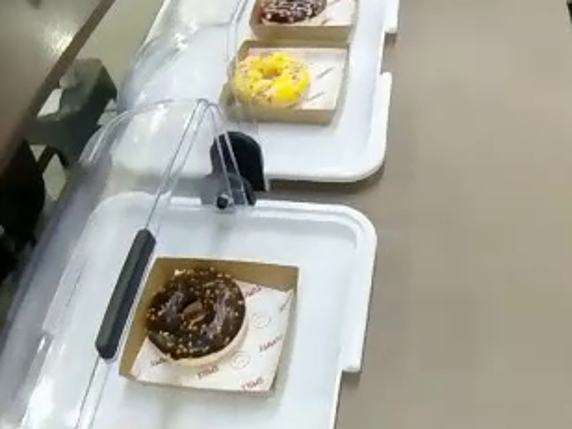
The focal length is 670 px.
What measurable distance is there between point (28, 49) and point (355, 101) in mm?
385

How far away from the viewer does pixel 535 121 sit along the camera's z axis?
0.768 meters

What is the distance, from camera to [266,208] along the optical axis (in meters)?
0.681

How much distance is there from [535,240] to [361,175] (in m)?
0.193

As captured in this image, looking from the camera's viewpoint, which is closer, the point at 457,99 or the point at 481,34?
the point at 457,99

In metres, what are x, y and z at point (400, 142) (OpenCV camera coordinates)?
(0.130, -0.084, 0.761)

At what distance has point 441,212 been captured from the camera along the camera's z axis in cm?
68.8

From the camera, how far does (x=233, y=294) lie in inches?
23.84

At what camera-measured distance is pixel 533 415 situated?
1.749 ft

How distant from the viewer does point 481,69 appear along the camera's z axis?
2.755ft

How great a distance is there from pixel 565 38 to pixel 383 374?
58.4 cm

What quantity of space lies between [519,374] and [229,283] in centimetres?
27.5

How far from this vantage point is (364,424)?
1.795 feet

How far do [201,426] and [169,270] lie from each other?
0.159m

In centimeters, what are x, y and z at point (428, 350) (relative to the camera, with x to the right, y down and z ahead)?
(12.7, 12.2, 58.7)

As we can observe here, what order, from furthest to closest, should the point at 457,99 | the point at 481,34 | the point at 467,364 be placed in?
the point at 481,34 → the point at 457,99 → the point at 467,364

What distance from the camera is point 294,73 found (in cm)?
81.6

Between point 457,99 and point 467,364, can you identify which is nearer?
point 467,364

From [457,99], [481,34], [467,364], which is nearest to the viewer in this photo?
[467,364]

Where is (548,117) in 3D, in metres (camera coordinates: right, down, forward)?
(0.316, -0.121, 0.770)

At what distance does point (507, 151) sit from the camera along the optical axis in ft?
2.420

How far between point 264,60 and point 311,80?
0.064m
